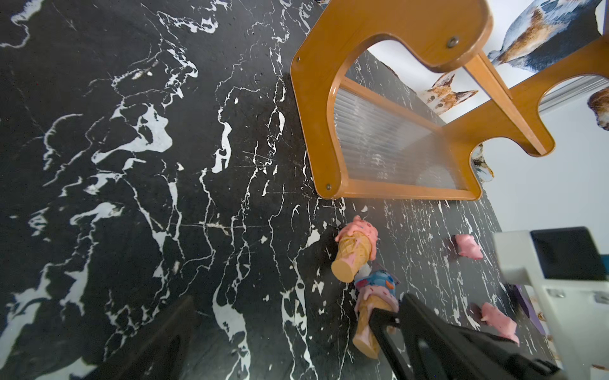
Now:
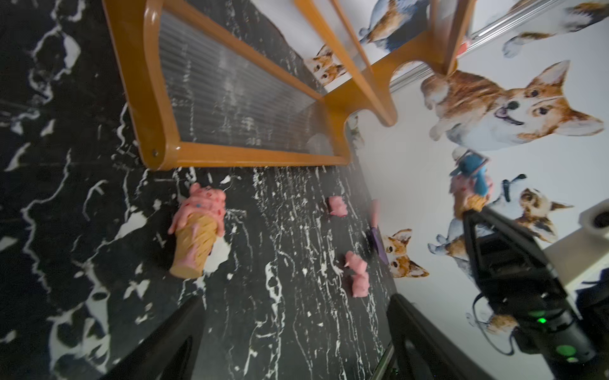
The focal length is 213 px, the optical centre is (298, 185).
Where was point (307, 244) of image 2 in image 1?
[437, 283]
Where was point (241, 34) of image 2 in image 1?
[366, 83]
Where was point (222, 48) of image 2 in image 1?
[356, 99]
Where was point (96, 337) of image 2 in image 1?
[300, 315]
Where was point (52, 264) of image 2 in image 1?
[280, 257]
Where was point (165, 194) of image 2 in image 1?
[329, 218]
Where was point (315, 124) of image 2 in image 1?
[434, 157]
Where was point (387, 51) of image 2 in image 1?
[531, 69]
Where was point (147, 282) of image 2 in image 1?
[322, 284]
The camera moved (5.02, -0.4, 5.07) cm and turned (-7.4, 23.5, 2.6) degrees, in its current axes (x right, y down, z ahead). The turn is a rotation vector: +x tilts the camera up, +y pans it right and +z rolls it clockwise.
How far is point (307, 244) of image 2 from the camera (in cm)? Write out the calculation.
In image 1: (437, 283)
Lens distortion: small
With the camera's turn undone = (437, 283) rotated by (7.4, -23.5, -2.6) degrees = (334, 236)
Disparity in x = 334 - 307 = 27 px
Pixels from centre = 334 - 298 = 36 px
Depth = (focal length × move right - pixels from centre × move ahead) / disparity = (213 × 5.02 - 36 × 5.07) / 27 = (1069.26 - 182.52) / 27 = 886.74 / 27 = 32.8 cm
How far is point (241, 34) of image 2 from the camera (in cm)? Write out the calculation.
In image 1: (366, 83)
Lens distortion: small, but non-square pixels can throw off triangulation
Depth by eye ≈ 36.4 cm
